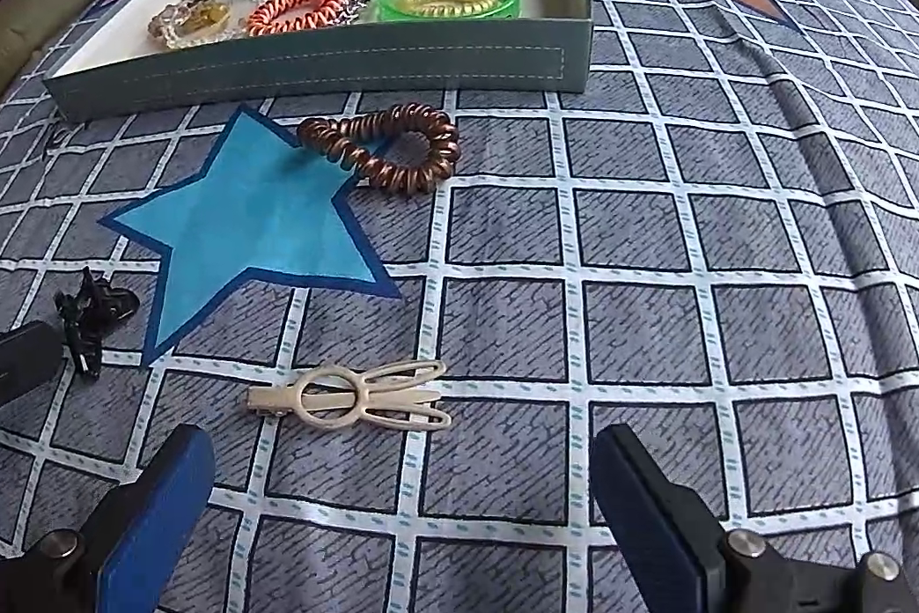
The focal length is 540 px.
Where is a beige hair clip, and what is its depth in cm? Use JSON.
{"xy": [386, 395], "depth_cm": 14.5}
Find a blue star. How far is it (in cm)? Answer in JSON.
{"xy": [264, 209], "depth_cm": 19.8}
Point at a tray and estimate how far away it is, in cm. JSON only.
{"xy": [122, 74], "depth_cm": 23.6}
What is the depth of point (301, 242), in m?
0.18
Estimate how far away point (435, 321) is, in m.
0.16
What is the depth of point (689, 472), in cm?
12.0
